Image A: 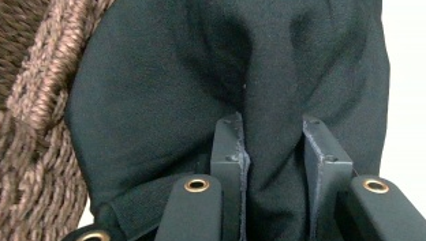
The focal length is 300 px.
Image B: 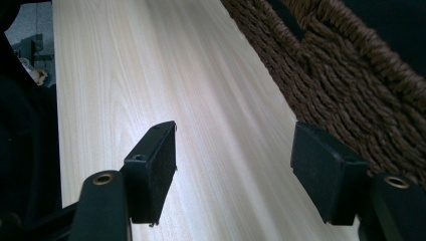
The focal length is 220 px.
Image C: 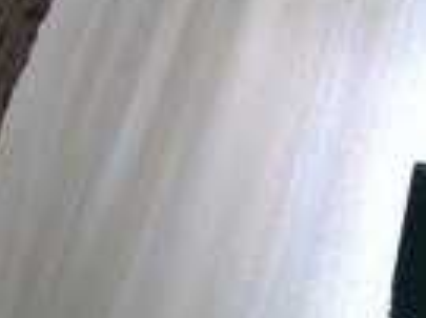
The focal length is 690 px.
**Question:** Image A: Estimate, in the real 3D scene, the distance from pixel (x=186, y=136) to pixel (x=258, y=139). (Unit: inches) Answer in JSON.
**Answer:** {"value_in": 1.3}

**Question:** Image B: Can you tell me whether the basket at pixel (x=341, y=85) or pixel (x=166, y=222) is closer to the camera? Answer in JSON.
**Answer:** {"value": "basket at pixel (x=341, y=85)"}

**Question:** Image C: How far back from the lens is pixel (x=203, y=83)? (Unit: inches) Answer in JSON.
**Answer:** {"value_in": 9.3}

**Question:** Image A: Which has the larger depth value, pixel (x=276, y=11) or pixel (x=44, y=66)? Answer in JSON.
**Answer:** {"value": "pixel (x=44, y=66)"}

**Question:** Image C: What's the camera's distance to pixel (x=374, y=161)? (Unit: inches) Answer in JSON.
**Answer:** {"value_in": 9.0}

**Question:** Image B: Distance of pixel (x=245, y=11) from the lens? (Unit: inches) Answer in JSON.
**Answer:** {"value_in": 9.6}

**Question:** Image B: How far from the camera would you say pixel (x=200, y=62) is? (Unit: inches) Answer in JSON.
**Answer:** {"value_in": 10.5}

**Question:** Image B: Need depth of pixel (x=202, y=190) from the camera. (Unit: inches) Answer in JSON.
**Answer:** {"value_in": 7.8}

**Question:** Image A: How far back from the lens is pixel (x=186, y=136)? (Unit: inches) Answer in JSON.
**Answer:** {"value_in": 4.4}

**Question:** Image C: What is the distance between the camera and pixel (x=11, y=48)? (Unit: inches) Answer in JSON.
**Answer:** {"value_in": 8.4}

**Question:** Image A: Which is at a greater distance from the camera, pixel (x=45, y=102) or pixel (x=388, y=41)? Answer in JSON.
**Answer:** {"value": "pixel (x=388, y=41)"}

